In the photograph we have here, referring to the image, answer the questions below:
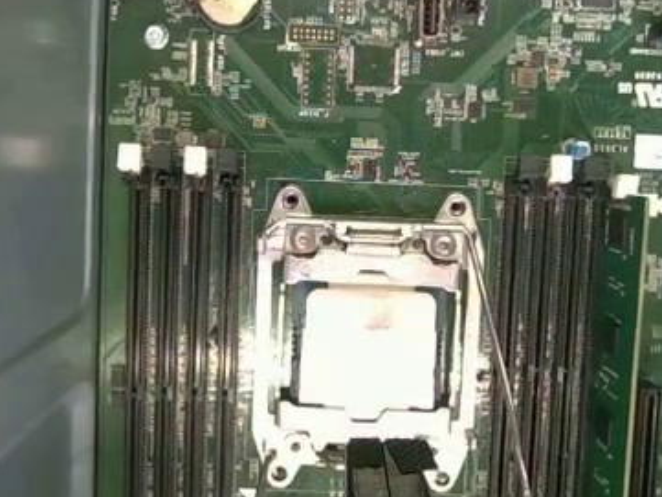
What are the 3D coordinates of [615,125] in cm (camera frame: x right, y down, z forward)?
(9.7, -4.2, 24.4)

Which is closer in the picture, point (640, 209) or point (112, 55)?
point (640, 209)

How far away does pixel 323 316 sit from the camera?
243mm

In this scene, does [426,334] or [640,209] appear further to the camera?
[426,334]

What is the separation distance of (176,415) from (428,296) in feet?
0.313

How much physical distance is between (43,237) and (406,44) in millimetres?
129

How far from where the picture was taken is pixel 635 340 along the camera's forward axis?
8.69 inches

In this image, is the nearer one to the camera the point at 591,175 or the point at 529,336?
the point at 591,175

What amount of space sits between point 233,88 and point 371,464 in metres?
0.142

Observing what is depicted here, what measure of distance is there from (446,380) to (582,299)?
0.054 metres

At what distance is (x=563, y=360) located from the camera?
0.251 metres

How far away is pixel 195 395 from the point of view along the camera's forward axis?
9.95 inches

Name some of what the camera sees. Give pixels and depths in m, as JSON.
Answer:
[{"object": "cpu", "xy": [373, 349], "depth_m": 0.245}]

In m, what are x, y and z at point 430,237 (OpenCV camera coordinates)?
(0.033, -0.004, 0.244)

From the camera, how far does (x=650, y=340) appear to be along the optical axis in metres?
0.255

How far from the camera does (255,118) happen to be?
243mm

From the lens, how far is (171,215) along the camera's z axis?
244 millimetres

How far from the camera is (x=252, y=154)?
0.803ft
